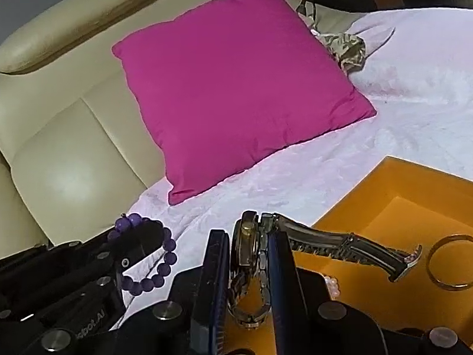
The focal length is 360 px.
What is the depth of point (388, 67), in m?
0.666
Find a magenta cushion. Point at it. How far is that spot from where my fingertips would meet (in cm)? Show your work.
Where the fingertips would meet: pixel (245, 245), depth ≈ 12.9 cm
Magenta cushion: pixel (232, 82), depth ≈ 63.1 cm
Ahead = object depth - fingertip depth = 63.1 - 12.9 = 50.2 cm
Right of the fingertips ≈ -1.9 cm
Down from the fingertips ≈ -14.6 cm
Distance = √(ahead² + right² + down²) = √(50.2² + (-1.9)² + (-14.6)²) = 52.3 cm
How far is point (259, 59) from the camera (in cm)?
64.3
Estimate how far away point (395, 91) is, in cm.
65.4
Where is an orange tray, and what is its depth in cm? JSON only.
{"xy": [406, 204], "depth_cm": 38.5}
